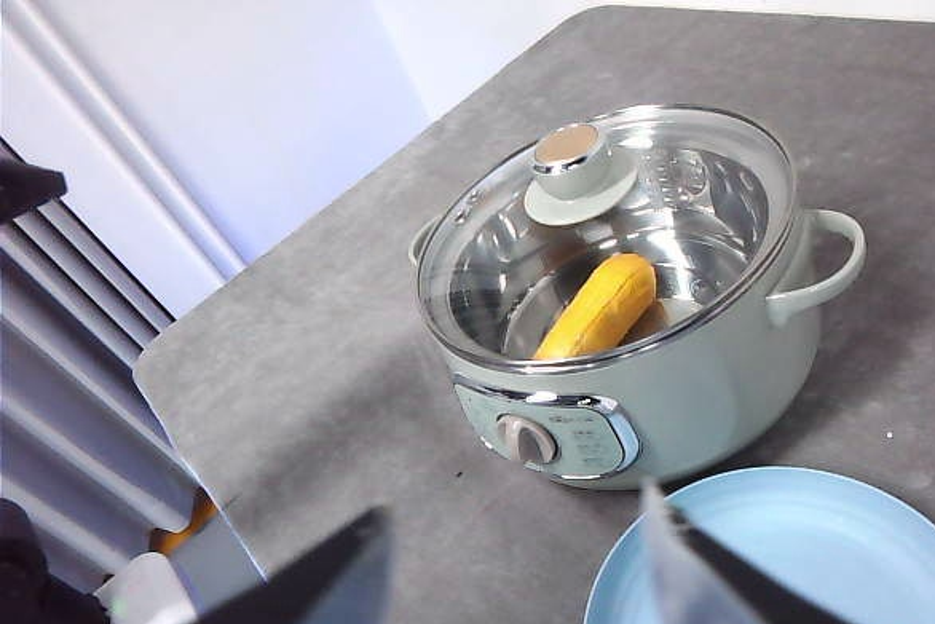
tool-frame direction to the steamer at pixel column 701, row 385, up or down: Down.
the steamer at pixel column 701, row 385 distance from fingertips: 27.2 cm.
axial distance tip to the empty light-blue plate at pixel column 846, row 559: 21.1 cm.
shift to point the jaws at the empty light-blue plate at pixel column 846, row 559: 17.4 cm right and 15.8 cm down.
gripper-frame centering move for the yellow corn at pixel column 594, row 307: 4.8 cm right and 5.4 cm down.
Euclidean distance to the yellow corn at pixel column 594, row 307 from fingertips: 35.3 cm.
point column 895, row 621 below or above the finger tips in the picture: Below.
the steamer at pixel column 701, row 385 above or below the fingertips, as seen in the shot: Above.
